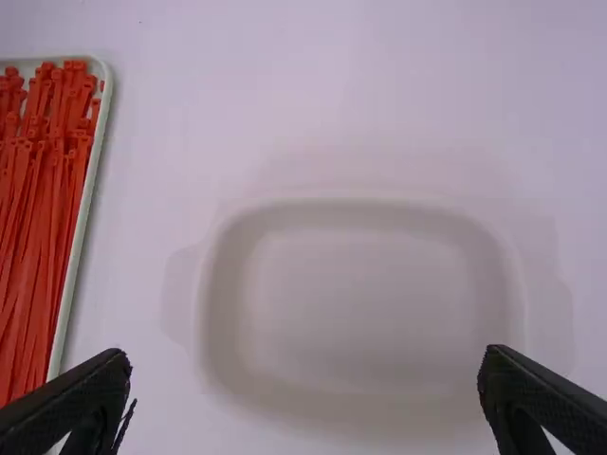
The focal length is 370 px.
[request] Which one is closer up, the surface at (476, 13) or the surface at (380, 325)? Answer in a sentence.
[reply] Of the two, the surface at (476, 13) and the surface at (380, 325), the one nearest the camera is the surface at (380, 325).
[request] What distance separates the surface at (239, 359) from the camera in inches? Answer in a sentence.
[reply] The camera is separated from the surface at (239, 359) by 10.0 in.
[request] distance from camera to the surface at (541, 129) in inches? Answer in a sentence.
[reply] The distance between the lens and the surface at (541, 129) is 10.3 in.
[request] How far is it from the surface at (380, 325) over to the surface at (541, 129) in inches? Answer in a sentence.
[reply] The surface at (380, 325) and the surface at (541, 129) sit about 7.0 in from each other.
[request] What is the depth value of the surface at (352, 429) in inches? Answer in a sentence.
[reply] In camera coordinates, the surface at (352, 429) has a depth of 8.7 in.
